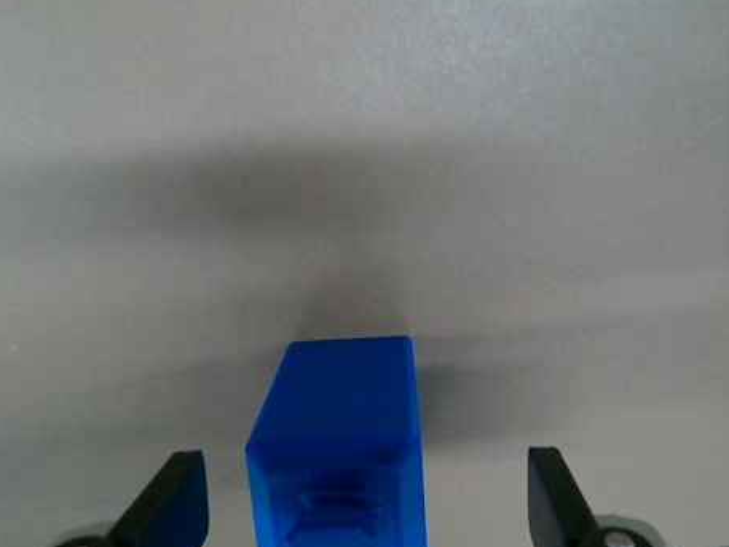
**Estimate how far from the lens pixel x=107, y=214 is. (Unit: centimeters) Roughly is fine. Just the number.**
21

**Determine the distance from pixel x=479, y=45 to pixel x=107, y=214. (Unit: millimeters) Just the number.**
136

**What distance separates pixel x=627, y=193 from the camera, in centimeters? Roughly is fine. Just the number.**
20

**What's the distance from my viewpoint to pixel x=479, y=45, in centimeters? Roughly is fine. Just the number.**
19

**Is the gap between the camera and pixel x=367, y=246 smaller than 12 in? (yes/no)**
yes

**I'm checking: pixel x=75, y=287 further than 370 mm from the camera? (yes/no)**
no

